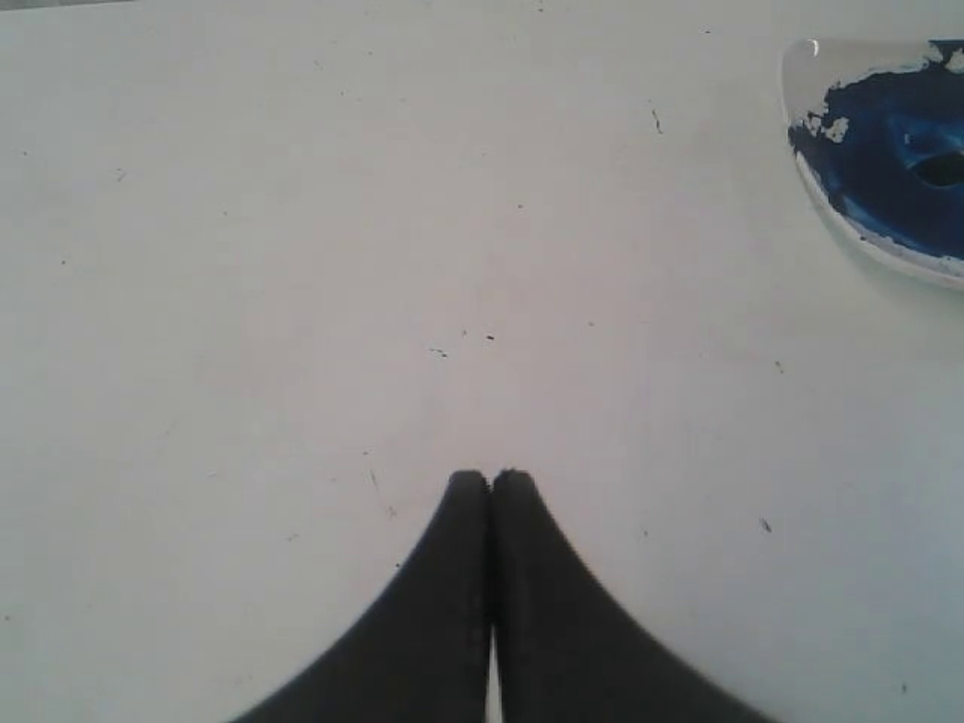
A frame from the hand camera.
To land the fingertips on the paint-smeared plate at (x=806, y=166), translate the gripper 15.7 centimeters to the right, 1.8 centimeters up and 26.7 centimeters forward.
